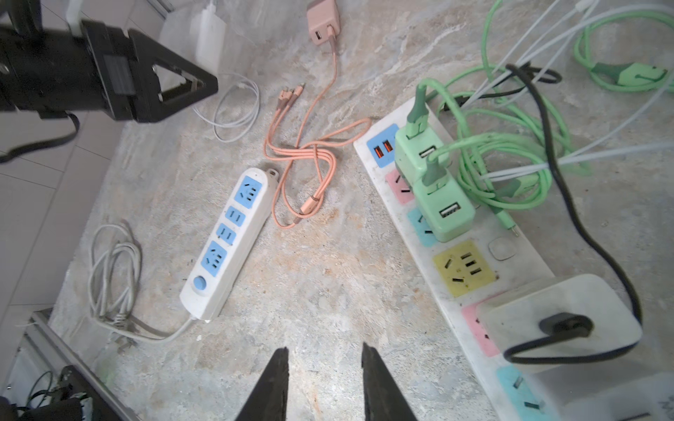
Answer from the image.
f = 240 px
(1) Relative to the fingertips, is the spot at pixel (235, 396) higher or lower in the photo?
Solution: lower
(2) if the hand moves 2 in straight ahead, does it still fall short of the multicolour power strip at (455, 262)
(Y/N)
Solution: Y
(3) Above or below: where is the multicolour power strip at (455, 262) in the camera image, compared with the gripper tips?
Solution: above
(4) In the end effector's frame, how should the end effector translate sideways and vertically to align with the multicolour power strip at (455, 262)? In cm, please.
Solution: 10.9 right / 2.3 down
